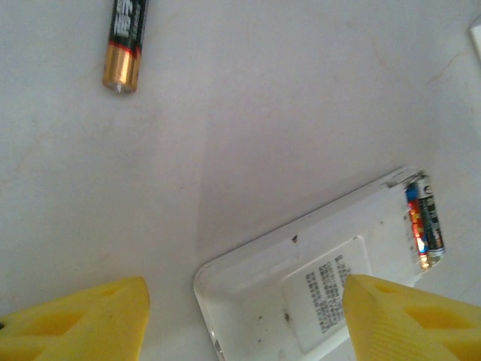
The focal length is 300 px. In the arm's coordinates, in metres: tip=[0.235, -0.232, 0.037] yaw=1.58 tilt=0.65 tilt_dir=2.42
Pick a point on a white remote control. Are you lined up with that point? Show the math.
White remote control: pixel (248, 301)
Where the gripper would land if lowered vertically: (241, 286)
Error right in the image ~ 0.002 m
Error up in the image ~ -0.005 m
Image right, in the arm's axes = (cos(yaw), sin(yaw)) = (cos(1.58), sin(1.58)) = (-0.009, 1.000)
Image up, in the arm's axes = (-sin(yaw), cos(yaw)) = (-1.000, -0.009)
Move = error right * image right + error up * image up = 0.002 * (-0.009, 1.000) + (-0.005) * (-1.000, -0.009) = (0.005, 0.002) m
Target = tip + move = (0.235, -0.232) + (0.005, 0.002) = (0.240, -0.230) m
Distance to move = sqrt(0.005**2 + 0.002**2) = 0.005 m
Lined up (within 0.02 m)? 0.005 < 0.02, so yes
